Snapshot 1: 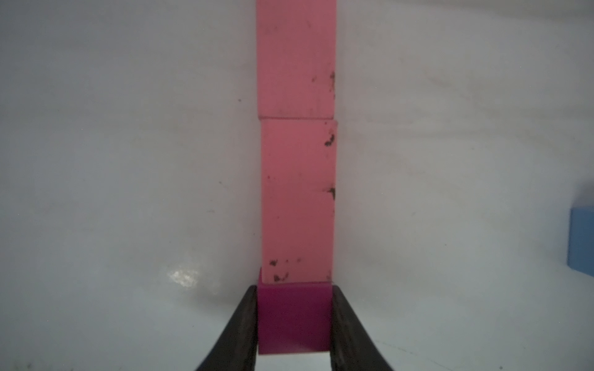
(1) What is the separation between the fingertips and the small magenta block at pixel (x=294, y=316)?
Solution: 1.4 centimeters.
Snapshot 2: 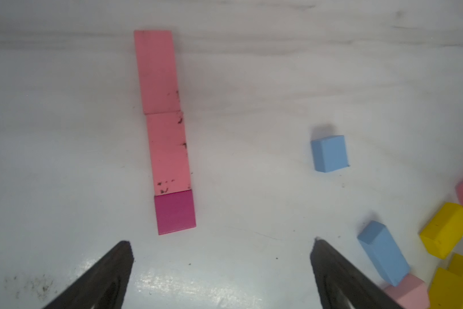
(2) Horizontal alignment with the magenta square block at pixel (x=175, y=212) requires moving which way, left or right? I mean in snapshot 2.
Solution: Left.
